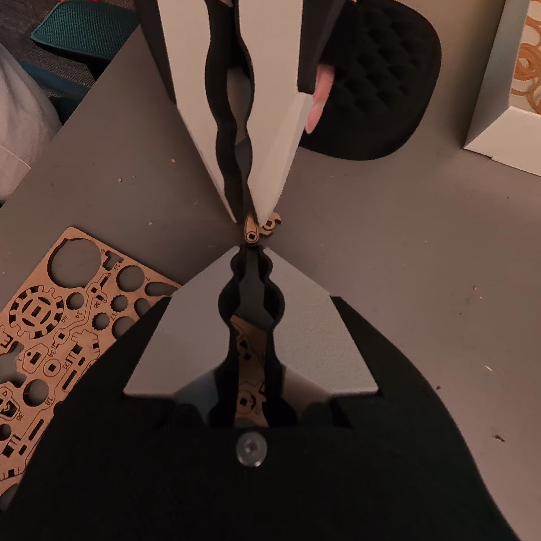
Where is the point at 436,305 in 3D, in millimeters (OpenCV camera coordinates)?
(95, 20, 155)

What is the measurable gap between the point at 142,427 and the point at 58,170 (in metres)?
0.188

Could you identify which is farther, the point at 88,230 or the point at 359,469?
the point at 88,230

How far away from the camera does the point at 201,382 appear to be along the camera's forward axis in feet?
0.216

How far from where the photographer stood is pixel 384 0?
185 mm

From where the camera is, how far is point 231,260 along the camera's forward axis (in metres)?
0.115

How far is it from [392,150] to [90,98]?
0.215 metres

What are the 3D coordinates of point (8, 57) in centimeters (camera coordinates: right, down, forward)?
(-27.4, -22.2, 25.2)

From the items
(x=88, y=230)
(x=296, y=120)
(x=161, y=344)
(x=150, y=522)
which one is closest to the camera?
(x=150, y=522)

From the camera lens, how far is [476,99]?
0.192 metres

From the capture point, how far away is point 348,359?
7.3 centimetres

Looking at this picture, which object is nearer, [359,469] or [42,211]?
[359,469]

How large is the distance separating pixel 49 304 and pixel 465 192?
0.864ft

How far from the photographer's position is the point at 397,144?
6.79 inches

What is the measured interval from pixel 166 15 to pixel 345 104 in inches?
4.23

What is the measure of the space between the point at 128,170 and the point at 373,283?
0.173 meters

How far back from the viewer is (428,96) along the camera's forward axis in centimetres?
17.5

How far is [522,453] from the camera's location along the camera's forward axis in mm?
138

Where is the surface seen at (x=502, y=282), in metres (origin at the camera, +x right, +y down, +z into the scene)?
(0.135, 0.007, 0.160)

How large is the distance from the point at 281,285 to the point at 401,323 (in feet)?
0.294

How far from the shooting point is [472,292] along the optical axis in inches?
6.21

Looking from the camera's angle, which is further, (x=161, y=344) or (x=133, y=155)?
(x=133, y=155)

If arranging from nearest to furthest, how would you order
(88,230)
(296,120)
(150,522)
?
(150,522)
(296,120)
(88,230)
